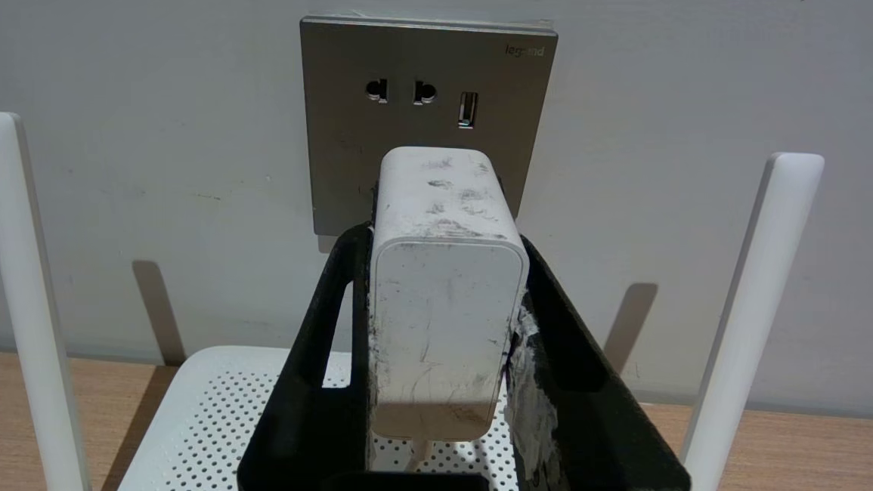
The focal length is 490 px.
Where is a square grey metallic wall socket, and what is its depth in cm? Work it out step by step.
Location: (427, 120)
Edges: (306, 126), (538, 126)
Apparent size = 538 - 306 = 232 px
Physical size ≈ 8.3 cm
Distance = focal length × physical size / apparent size = 490 × 8.3 / 232 = 17.5 cm
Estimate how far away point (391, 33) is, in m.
0.159
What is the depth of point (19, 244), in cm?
14.7
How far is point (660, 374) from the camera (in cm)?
25.5
